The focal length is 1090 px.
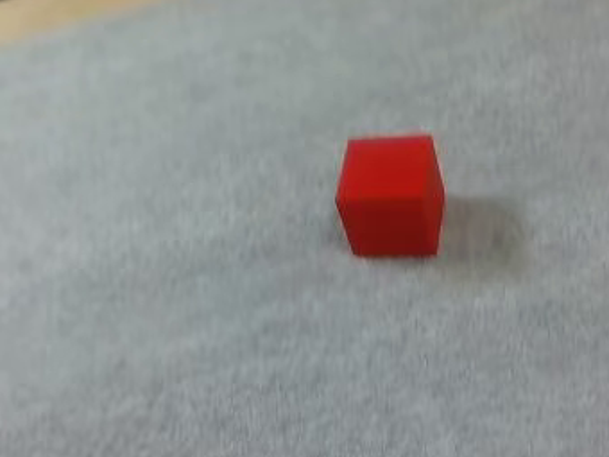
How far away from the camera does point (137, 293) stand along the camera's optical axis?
1.641 ft

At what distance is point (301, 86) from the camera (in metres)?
0.570

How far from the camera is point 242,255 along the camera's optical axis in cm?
50.1

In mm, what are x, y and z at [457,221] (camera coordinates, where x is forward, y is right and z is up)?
(483, 68, 3)

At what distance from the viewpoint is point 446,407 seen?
42.0 centimetres

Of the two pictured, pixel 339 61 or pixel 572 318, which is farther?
pixel 339 61

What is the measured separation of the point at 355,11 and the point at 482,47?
3.18 inches

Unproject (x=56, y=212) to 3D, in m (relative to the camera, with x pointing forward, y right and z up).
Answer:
(0.549, -0.120, 0.008)

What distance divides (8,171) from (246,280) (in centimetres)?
16.0

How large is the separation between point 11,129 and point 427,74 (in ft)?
0.729

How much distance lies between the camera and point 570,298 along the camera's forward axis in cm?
44.1

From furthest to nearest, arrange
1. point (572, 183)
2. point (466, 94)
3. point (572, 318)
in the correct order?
1. point (466, 94)
2. point (572, 183)
3. point (572, 318)

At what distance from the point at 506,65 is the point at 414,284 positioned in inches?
5.63

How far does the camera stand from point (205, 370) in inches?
18.15

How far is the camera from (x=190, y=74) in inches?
23.49

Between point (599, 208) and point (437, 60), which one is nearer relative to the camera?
point (599, 208)

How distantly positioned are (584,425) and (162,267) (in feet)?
0.682

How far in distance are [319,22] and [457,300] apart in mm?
213

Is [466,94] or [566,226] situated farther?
[466,94]

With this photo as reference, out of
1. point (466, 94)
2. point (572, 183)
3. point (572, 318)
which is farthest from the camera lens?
point (466, 94)

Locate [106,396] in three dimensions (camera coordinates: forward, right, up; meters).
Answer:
(0.464, -0.082, -0.070)

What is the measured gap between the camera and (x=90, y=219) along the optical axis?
540mm

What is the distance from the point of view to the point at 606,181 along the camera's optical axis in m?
0.479
